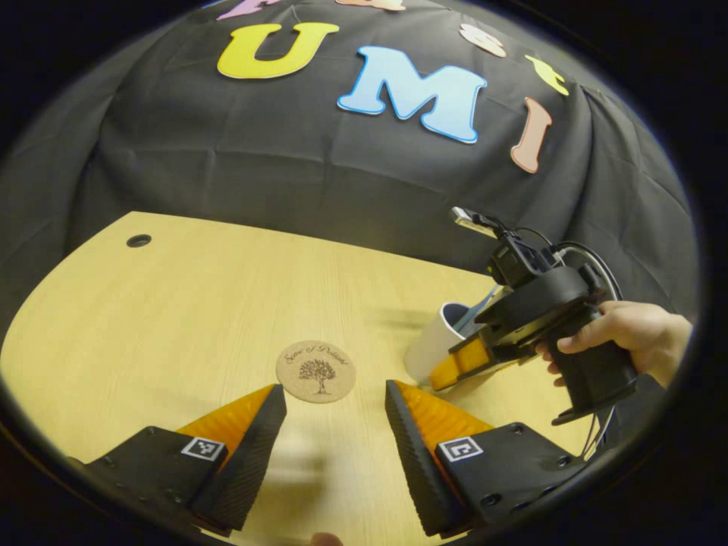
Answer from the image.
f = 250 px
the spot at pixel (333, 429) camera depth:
20.9 centimetres.
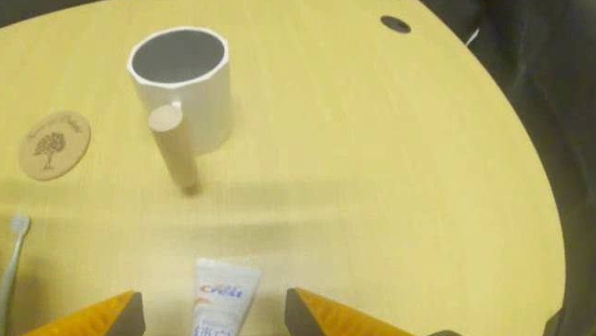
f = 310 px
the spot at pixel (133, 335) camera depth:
11.0 centimetres.
